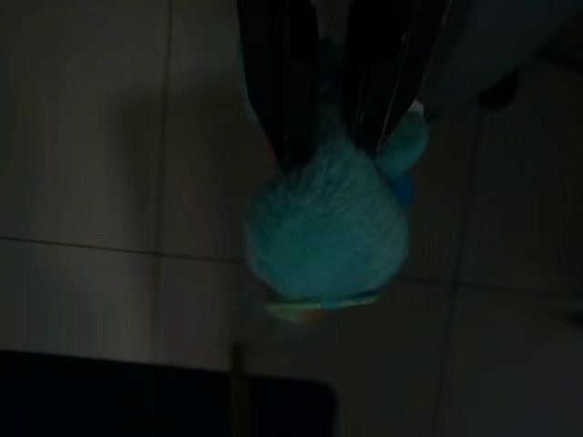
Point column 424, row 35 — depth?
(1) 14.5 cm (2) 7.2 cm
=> (2)
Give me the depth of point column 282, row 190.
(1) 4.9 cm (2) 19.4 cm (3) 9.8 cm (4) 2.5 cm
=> (3)
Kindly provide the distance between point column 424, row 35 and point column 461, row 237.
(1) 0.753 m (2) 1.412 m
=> (1)
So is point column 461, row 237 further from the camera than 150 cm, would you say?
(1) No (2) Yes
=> (1)
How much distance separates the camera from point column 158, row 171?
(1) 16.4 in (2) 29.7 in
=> (2)
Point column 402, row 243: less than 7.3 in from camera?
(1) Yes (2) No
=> (1)
